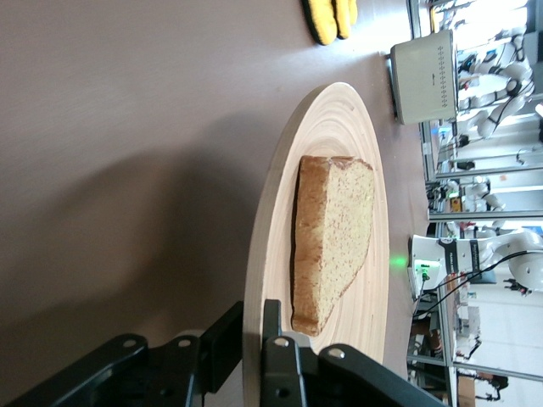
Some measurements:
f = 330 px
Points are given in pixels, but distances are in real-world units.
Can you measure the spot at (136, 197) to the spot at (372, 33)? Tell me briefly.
I'd say 83.9 cm.
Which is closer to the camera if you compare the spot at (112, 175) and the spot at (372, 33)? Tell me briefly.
I'd say the spot at (112, 175).
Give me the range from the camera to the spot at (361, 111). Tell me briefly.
Somewhere near 27.1 cm.
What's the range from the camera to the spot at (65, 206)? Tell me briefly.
I'd say 17.3 cm.
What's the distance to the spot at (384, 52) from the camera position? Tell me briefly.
About 96.0 cm from the camera.
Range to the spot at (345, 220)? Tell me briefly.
I'd say 22.8 cm.
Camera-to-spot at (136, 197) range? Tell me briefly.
Its depth is about 21.1 cm.
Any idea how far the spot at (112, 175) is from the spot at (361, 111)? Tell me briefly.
Close to 19.4 cm.
